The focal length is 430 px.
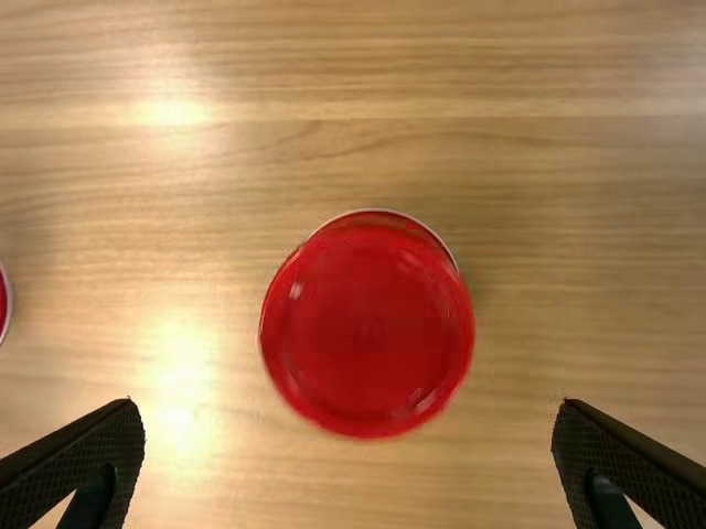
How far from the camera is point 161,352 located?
246mm

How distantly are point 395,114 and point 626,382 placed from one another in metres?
0.190

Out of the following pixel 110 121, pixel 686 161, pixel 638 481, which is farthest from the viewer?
pixel 110 121

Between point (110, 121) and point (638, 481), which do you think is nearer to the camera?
point (638, 481)

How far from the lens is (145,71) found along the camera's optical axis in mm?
245

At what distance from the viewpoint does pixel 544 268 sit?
0.228 meters

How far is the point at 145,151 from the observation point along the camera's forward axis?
24.6 cm

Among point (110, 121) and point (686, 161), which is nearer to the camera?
point (686, 161)

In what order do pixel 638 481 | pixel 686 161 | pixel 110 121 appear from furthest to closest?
1. pixel 110 121
2. pixel 686 161
3. pixel 638 481

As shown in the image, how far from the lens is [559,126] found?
0.227 metres

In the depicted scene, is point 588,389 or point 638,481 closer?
point 638,481

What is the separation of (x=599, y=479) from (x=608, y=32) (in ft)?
0.779

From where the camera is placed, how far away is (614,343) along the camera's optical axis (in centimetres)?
22.6

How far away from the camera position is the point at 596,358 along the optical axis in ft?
0.744

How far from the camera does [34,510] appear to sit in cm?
6.5

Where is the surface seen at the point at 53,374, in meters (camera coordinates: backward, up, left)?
(-0.252, -0.064, 0.174)

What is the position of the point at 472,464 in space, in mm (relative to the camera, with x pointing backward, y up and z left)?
(-233, -109, -69)

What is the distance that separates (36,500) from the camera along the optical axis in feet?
0.214

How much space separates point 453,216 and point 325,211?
0.070 m

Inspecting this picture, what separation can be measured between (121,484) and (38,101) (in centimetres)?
25.6

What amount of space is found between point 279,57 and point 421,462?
0.784 ft

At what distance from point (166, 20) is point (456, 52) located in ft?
0.544

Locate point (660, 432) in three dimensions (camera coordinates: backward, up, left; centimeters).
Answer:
(-22.4, -8.8, -16.7)
